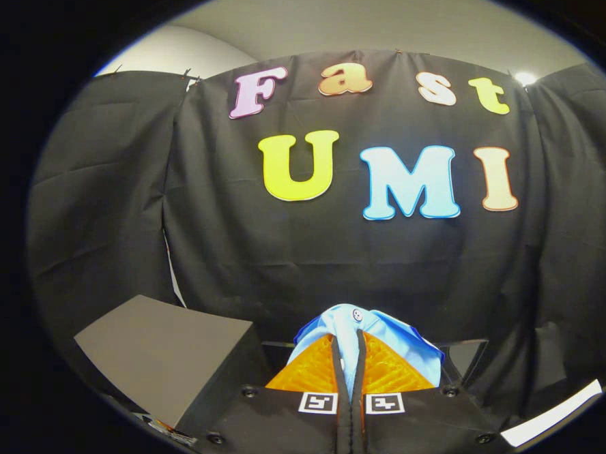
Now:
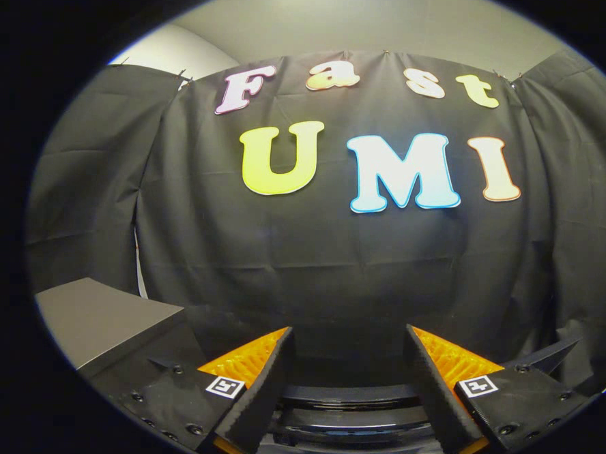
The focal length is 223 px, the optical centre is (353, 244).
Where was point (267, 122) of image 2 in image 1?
[282, 128]
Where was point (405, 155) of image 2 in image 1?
[413, 167]
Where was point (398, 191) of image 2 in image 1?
[405, 202]
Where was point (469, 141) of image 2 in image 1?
[476, 151]
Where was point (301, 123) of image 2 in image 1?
[316, 131]
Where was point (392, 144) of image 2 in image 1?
[401, 157]
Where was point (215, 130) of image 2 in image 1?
[232, 136]
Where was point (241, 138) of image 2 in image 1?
[260, 146]
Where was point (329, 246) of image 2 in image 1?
[344, 248]
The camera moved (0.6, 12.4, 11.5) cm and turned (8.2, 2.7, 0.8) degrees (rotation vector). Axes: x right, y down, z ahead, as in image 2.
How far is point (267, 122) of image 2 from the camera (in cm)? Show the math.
Same point in image 1: (282, 128)
Lens distortion: too large to triangulate
Estimated depth ≈ 68.9 cm
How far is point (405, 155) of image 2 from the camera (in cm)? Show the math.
Same point in image 1: (413, 167)
Lens distortion: too large to triangulate
Estimated depth ≈ 66.8 cm
